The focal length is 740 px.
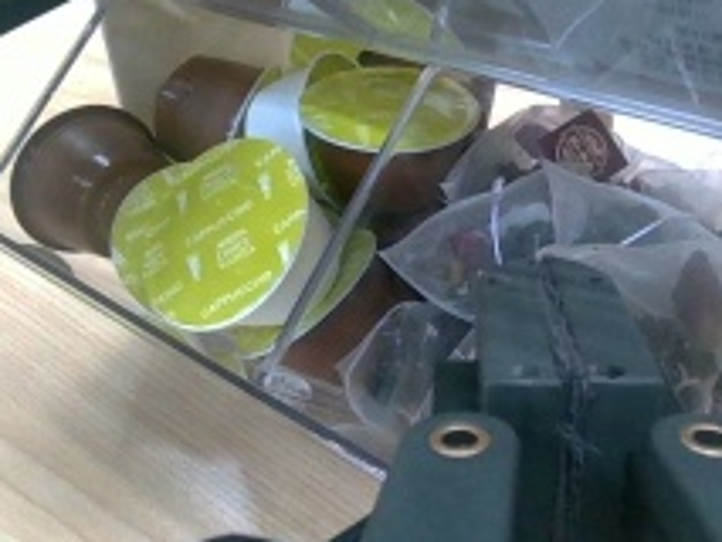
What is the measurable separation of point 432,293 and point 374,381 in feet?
0.096

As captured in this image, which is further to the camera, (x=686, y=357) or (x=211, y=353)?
(x=211, y=353)

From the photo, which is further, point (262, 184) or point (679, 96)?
point (262, 184)

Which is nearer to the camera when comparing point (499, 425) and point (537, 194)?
point (499, 425)

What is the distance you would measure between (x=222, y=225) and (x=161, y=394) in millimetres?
110

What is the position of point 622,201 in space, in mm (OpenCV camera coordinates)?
(65, -17, 176)

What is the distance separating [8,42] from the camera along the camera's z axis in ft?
1.790

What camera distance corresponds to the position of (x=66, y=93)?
0.840 ft

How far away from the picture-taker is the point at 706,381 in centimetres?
15.4

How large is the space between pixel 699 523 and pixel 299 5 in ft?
0.512

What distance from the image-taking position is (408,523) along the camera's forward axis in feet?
0.197

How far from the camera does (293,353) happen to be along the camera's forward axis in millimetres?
198

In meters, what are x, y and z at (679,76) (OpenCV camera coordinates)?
(0.055, -0.034, 0.120)

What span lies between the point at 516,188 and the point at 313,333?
67 millimetres

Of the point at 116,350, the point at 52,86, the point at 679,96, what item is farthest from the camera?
the point at 116,350

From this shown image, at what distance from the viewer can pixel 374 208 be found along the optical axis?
0.204 meters

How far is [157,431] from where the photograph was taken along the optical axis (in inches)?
10.69

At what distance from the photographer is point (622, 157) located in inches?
7.92

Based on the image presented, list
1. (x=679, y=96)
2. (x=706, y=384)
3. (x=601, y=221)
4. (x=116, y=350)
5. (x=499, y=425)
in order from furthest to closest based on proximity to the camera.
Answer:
(x=116, y=350)
(x=601, y=221)
(x=706, y=384)
(x=679, y=96)
(x=499, y=425)

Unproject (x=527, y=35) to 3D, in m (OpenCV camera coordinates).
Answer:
(0.032, -0.046, 0.141)

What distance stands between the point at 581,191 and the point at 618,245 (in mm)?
17

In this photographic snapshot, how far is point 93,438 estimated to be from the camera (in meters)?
0.276

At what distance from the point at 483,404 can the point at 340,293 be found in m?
0.126
